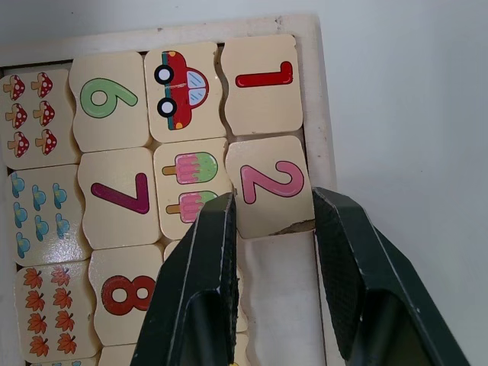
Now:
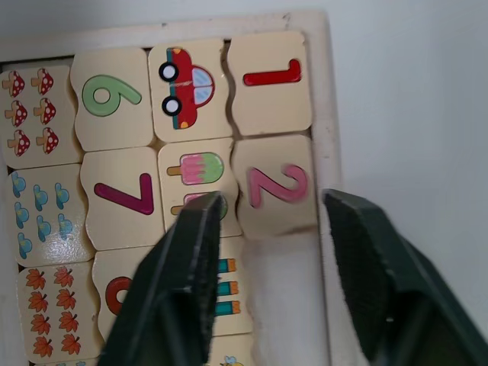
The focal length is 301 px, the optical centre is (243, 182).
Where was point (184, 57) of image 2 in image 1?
[178, 60]
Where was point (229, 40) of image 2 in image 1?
[222, 44]
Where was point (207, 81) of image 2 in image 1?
[201, 83]
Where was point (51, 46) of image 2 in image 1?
[51, 51]
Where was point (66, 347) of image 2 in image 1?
[62, 346]
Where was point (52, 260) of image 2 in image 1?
[49, 259]
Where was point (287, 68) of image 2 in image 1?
[278, 70]
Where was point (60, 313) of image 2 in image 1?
[56, 312]
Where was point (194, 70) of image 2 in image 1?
[188, 72]
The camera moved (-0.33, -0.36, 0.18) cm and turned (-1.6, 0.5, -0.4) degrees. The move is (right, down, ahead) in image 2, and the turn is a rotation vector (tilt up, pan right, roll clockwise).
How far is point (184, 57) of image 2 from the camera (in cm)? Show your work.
Match in image 1: (178, 60)
Lens distortion: small
Corrected for the turn = (178, 60) rotated by (1.6, -0.5, 0.4) degrees = (175, 49)
Shift in x = 175 - 184 = -9 px, too small to triangulate
Depth by eye ~ 10.8 cm
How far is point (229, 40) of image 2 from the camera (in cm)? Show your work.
Match in image 1: (222, 44)
Lens distortion: small
Corrected for the turn = (222, 44) rotated by (1.6, -0.5, 0.4) degrees = (220, 33)
Shift in x = 220 - 229 = -9 px, too small to triangulate
Depth by eye ~ 11.0 cm
